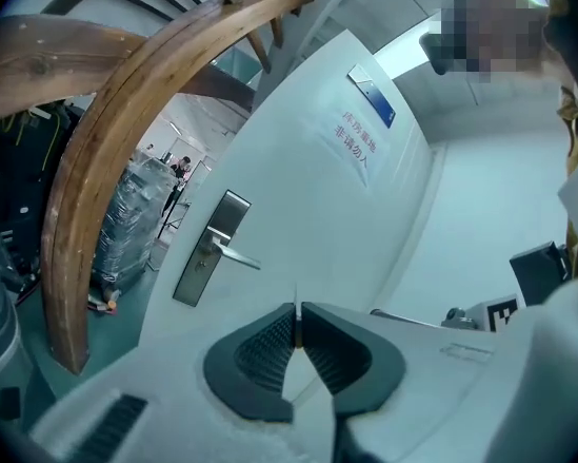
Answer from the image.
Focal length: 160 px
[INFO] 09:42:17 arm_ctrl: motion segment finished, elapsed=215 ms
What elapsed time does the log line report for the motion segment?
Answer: The log line reports an elapsed time of 215 ms.
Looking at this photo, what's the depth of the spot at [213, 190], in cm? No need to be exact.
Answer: Around 36 cm.
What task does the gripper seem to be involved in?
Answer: Opening or closing a door
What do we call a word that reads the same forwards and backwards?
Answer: A word that reads the same in both directions is called a palindrome.
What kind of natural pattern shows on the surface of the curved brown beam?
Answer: Woodgrain
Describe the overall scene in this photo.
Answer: A white door with a metal handle stands open, with a storage or workshop area visible beyond it. A curved wooden piece and plastic-wrapped goods are on the left, and a person is in the background. Dark gripper jaws reach in from the bottom of the view.
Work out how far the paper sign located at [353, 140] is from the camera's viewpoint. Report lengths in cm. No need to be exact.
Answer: Around 48 cm.
